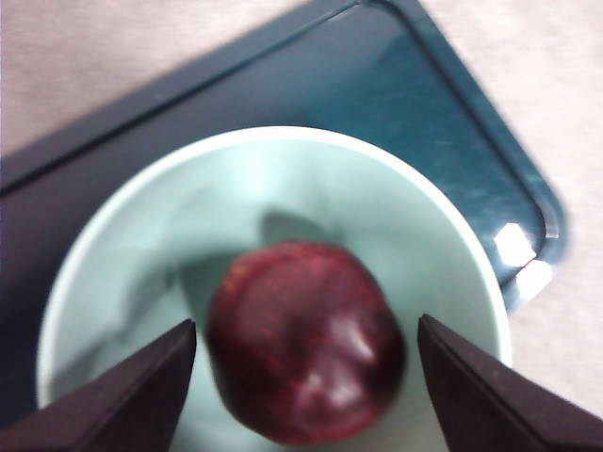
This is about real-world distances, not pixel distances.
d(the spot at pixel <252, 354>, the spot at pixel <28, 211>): 4.0 inches
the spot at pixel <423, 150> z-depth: 7.7 inches
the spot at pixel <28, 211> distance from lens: 6.0 inches
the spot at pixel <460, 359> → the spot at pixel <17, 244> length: 5.8 inches
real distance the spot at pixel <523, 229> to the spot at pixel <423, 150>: 2.4 inches
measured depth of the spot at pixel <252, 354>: 4.3 inches
